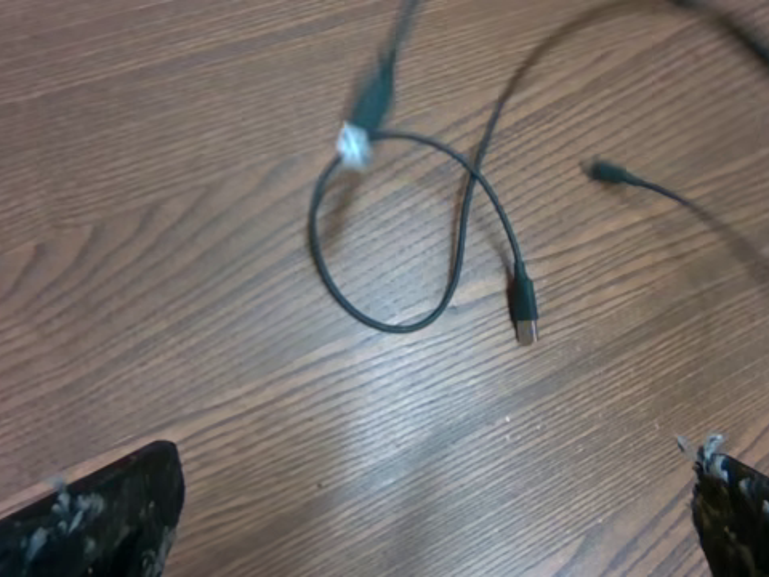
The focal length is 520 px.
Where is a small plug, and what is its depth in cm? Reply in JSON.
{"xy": [523, 294], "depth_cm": 32.8}
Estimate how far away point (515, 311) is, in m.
0.328
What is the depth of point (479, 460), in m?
0.302
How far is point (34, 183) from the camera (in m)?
0.295
